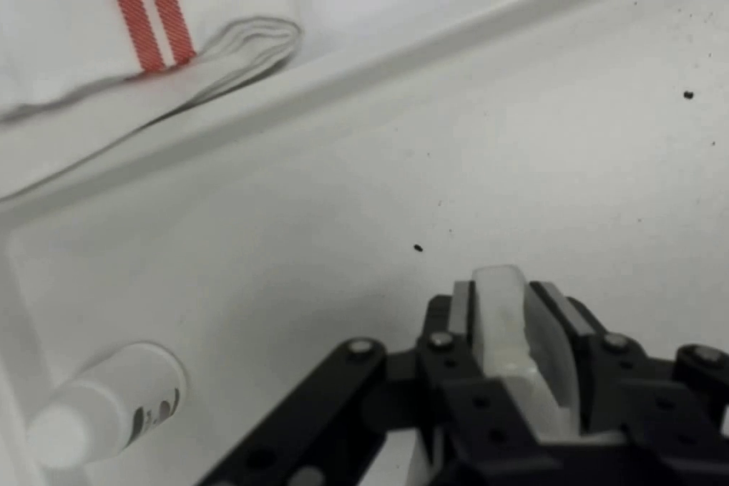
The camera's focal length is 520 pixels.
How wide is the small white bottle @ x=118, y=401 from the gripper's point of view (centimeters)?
About 4.0 centimeters

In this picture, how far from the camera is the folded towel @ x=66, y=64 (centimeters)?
About 23.2 centimeters

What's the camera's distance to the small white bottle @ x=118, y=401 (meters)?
About 0.237 meters

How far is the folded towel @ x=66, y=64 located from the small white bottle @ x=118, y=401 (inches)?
About 6.0 inches

